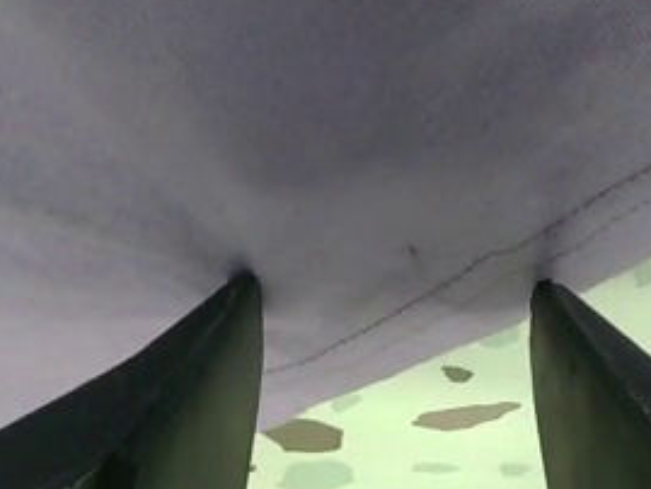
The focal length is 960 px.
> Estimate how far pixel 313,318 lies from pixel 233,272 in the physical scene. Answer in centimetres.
Around 2 cm.
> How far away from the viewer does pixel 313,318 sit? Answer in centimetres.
It's roughly 16 cm from the lens.
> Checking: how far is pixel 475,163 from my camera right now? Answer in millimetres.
126 mm, roughly.
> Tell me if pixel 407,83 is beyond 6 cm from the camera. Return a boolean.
true
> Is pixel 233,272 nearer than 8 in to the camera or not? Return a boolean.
true
